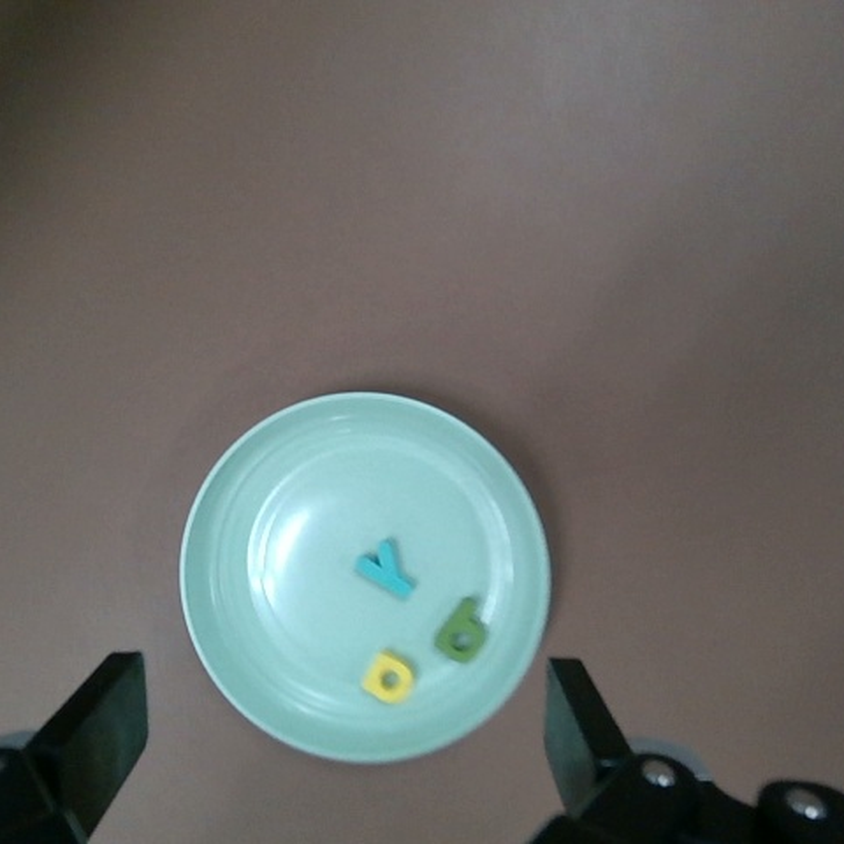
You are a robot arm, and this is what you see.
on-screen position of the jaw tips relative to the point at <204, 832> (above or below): above
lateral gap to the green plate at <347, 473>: left by 1.4 centimetres
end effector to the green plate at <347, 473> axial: 21.7 centimetres
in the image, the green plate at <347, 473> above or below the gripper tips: above
